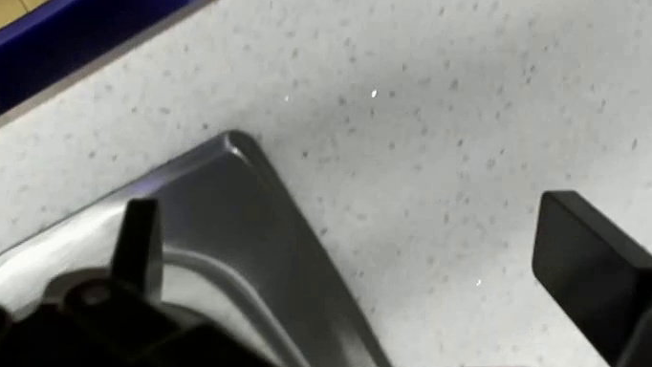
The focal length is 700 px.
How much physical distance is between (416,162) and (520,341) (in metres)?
0.10

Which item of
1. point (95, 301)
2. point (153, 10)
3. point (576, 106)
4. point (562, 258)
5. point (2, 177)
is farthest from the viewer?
point (153, 10)

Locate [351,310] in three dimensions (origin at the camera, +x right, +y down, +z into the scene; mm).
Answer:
(9, 51, 290)

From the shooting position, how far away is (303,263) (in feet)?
0.90

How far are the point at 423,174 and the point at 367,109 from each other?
0.04m

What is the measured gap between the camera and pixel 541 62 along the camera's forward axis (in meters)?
0.28

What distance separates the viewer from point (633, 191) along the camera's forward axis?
0.32 meters

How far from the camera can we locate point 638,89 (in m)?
0.30

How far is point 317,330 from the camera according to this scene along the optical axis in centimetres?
28.7

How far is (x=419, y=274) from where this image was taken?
29.7 centimetres

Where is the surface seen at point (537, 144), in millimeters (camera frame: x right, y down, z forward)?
(82, -16, 295)

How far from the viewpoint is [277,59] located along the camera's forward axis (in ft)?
0.83

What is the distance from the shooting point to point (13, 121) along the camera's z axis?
230mm

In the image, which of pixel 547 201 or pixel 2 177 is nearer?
pixel 547 201

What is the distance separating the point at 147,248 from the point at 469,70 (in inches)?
7.03

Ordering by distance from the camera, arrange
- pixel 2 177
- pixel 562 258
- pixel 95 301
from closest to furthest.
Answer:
pixel 95 301 < pixel 562 258 < pixel 2 177

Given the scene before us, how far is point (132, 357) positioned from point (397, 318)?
0.710ft

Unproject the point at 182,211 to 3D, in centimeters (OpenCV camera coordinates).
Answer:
(-5.3, 1.0, 25.3)

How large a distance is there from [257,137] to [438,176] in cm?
7.5

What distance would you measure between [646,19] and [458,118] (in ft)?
0.27

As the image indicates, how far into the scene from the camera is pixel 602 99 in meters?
0.30

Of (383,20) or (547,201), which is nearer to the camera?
(547,201)

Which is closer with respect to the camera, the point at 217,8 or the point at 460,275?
the point at 217,8
